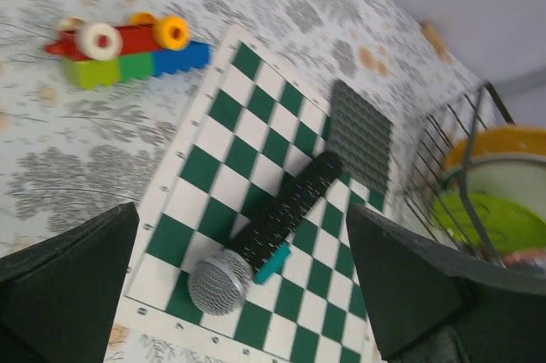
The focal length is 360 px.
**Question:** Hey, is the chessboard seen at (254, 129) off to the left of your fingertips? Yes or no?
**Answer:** no

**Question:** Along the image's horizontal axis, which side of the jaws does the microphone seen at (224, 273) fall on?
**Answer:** left

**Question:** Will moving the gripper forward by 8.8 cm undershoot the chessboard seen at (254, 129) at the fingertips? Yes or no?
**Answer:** yes

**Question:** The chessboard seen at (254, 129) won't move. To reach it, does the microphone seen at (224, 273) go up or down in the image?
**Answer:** up

